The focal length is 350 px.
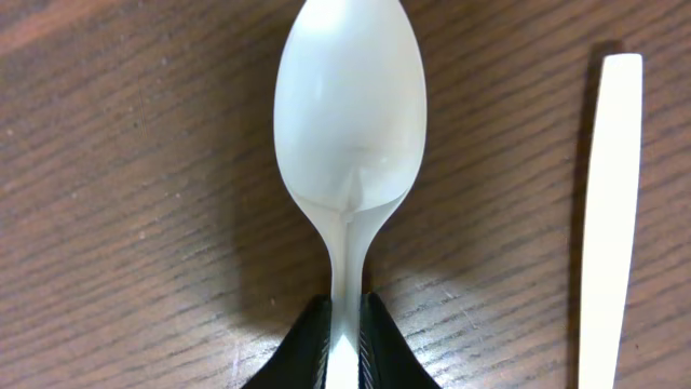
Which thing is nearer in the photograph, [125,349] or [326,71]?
[326,71]

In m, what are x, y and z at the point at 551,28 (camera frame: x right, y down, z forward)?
(0.049, -0.039, 0.081)

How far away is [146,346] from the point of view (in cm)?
10.3

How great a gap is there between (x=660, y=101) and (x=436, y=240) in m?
0.06

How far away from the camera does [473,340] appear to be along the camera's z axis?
3.84 inches

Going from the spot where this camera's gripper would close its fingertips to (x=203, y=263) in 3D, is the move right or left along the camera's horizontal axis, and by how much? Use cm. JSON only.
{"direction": "left", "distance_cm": 3.8}

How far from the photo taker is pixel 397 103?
3.26 inches

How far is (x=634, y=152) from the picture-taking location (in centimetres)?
8.5

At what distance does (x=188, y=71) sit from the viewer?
3.44 inches

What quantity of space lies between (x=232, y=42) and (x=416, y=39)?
45 mm

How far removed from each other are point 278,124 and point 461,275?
6.2cm

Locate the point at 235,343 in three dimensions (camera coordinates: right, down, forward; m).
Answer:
(-0.031, 0.044, 0.101)

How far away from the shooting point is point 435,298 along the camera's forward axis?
96mm

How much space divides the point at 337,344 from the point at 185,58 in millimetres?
83

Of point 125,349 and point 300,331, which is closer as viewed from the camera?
point 300,331

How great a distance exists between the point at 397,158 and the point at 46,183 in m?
0.10

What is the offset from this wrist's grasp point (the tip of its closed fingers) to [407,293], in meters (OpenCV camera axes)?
(0.018, -0.007, 0.001)

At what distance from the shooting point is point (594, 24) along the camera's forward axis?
0.08 metres

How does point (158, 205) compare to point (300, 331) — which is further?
point (158, 205)

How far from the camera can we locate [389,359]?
6.4 cm

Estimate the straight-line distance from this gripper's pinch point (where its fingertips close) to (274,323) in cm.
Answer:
2.0

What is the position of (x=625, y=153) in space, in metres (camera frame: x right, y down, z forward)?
(0.069, -0.010, 0.085)

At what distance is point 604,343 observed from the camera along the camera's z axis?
9.4cm
